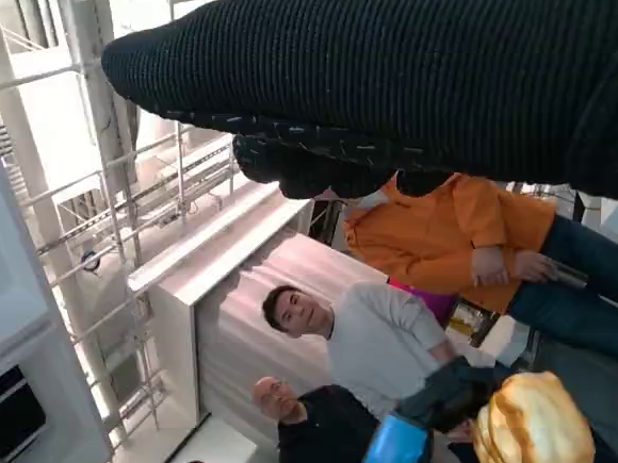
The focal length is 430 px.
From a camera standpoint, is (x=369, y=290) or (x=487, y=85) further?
(x=369, y=290)

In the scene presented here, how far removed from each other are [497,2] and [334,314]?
1404 millimetres

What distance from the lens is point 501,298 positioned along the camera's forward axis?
3.871 ft

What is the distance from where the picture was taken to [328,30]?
74 mm

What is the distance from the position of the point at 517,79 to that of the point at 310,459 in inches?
61.86

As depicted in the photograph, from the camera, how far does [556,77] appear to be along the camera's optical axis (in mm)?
64

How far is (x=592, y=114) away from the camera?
0.204 ft

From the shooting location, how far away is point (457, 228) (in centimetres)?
116.0

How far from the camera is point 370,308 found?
53.24 inches

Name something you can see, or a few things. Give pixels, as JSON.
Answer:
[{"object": "loaf", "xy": [530, 430]}]

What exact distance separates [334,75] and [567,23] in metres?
0.035

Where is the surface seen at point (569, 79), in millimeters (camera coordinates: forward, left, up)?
(63, -38, 22)

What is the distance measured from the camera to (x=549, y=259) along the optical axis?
1.083m

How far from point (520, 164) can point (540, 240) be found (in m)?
1.207

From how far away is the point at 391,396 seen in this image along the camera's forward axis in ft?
4.334

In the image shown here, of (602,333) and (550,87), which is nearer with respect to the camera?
(550,87)

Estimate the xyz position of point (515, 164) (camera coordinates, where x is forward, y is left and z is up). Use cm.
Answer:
(7.1, -3.4, 1.1)
